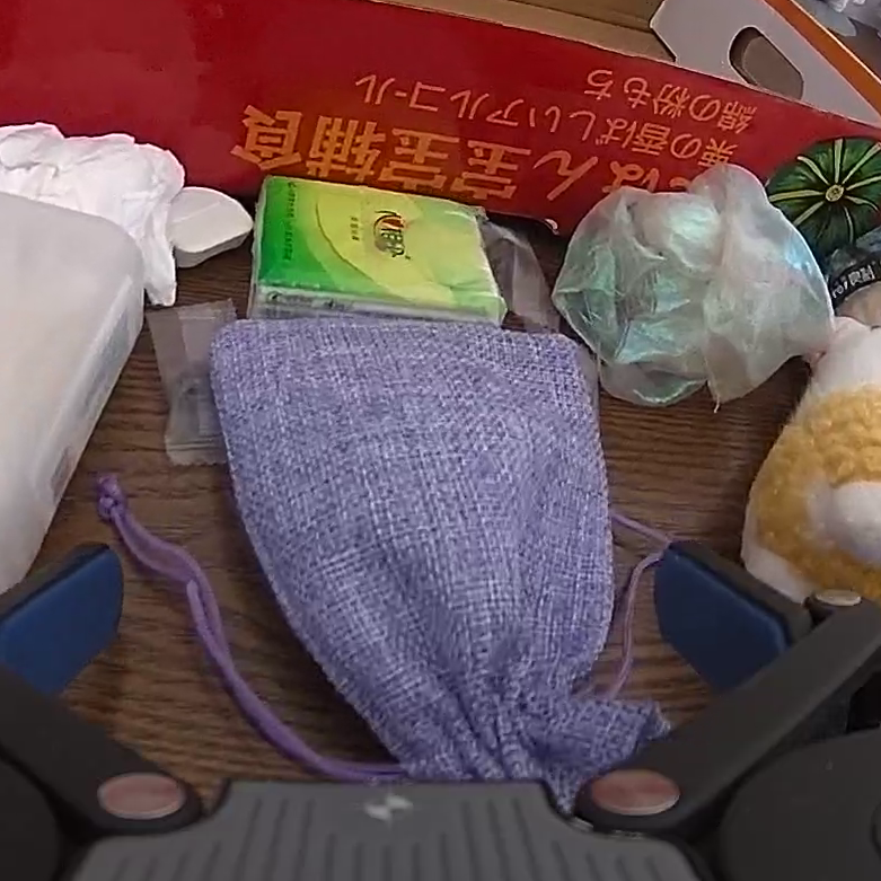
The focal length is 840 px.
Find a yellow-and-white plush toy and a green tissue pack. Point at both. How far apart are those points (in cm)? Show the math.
Yellow-and-white plush toy: at (870, 490), depth ≈ 16.3 cm
Green tissue pack: at (373, 253), depth ≈ 22.6 cm
Offset across the image ≈ 12.5 cm
Depth offset = 22.6 - 16.3 = 6.3 cm
Distance = sqrt(offset across the image^2 + depth offset^2) = sqrt(12.5^2 + 6.3^2) = 14.0 cm
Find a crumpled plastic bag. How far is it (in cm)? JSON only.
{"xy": [689, 287], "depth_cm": 21.7}
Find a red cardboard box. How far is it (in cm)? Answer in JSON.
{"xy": [283, 95], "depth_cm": 22.5}
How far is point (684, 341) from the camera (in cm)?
22.1
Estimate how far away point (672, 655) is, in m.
0.184
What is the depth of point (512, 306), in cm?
24.5
